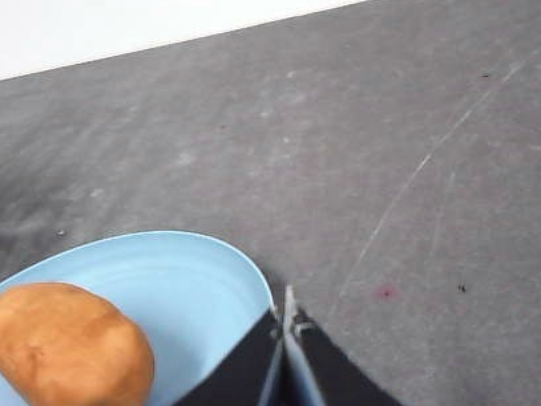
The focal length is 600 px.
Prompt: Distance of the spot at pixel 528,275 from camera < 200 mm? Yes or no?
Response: no

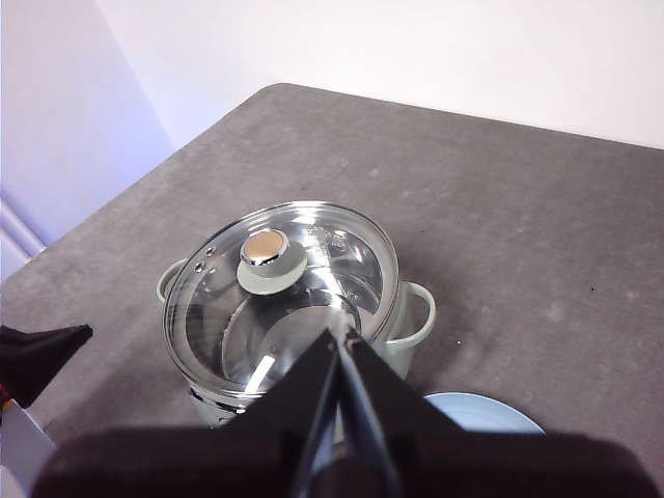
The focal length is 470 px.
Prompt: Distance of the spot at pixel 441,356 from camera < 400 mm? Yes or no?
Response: no

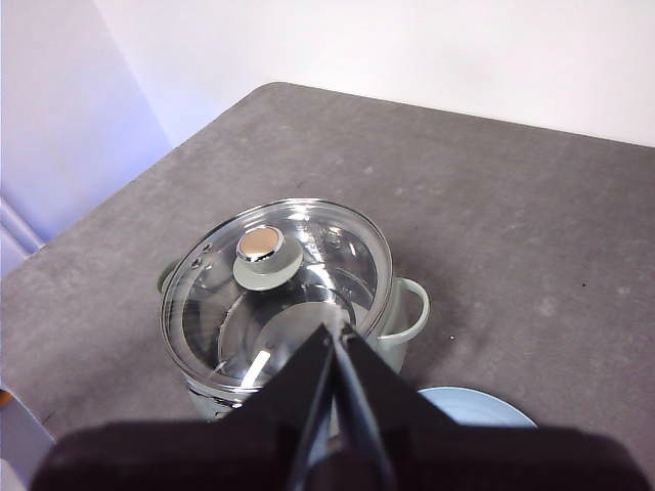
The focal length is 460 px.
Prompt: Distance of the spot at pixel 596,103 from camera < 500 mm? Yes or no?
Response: no

